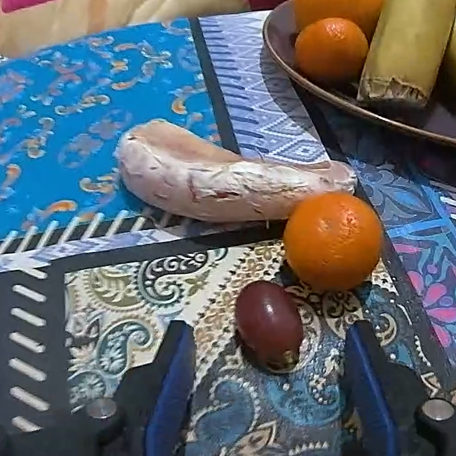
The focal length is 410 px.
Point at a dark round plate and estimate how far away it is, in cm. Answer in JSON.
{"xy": [445, 121], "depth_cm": 20.2}
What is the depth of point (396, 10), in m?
0.172
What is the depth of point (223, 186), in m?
0.140
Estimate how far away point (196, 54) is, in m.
0.238
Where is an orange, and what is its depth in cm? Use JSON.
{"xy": [331, 238], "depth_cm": 12.4}
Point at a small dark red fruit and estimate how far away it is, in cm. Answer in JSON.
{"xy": [264, 310], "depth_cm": 12.0}
